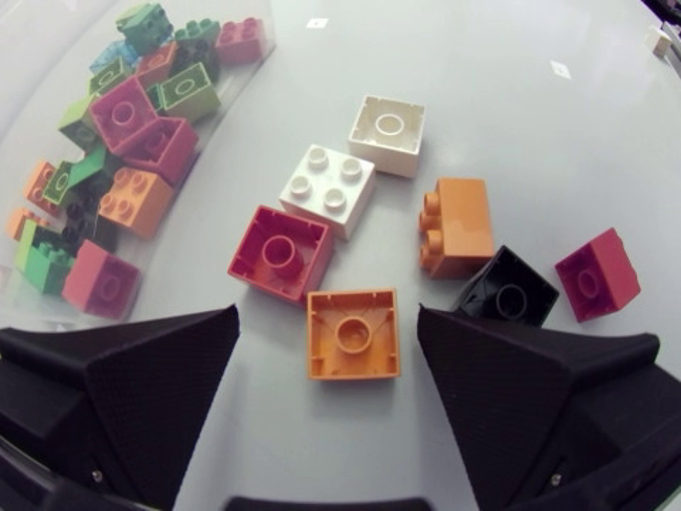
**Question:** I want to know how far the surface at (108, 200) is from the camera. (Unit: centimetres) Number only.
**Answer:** 10.9

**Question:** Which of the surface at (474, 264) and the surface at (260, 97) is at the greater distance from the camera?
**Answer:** surface at (260, 97)

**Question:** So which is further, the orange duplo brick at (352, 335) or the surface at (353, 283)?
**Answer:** surface at (353, 283)

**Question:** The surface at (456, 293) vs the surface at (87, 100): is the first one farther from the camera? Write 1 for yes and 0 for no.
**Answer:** 1

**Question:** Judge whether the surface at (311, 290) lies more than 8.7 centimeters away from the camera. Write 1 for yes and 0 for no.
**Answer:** 1

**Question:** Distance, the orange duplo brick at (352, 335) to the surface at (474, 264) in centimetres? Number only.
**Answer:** 5.2

